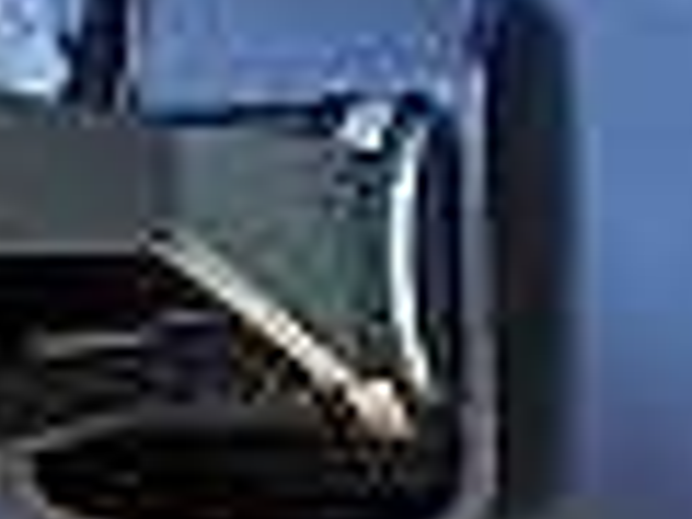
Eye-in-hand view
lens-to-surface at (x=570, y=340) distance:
38 centimeters
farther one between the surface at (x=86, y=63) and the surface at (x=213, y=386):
the surface at (x=86, y=63)
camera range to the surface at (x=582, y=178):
38 centimeters
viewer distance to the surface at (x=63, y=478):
47 centimeters
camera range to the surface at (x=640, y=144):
38 centimeters
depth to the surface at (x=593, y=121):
38 centimeters
